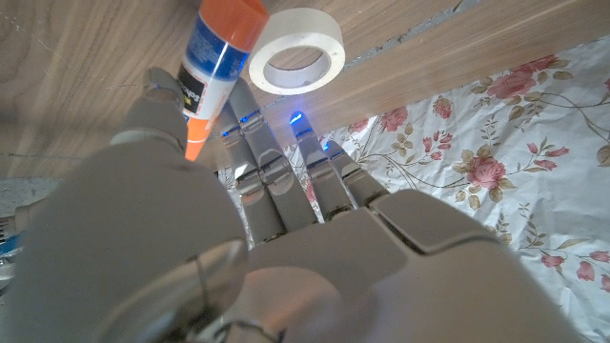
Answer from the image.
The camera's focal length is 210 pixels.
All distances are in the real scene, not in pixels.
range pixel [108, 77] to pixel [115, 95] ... 4.2 cm.
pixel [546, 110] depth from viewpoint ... 35.6 cm.
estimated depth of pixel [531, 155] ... 36.3 cm.
